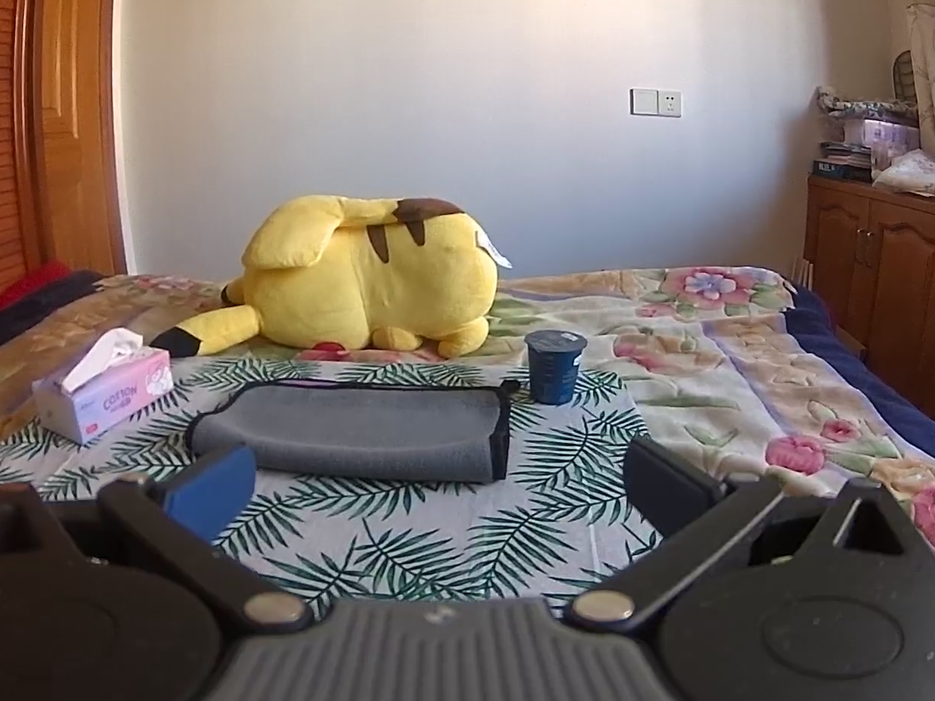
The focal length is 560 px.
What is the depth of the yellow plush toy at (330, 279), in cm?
83.6
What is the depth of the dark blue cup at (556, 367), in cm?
61.3
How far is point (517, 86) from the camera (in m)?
1.647
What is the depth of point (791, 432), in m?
0.531
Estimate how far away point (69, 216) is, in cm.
158.7
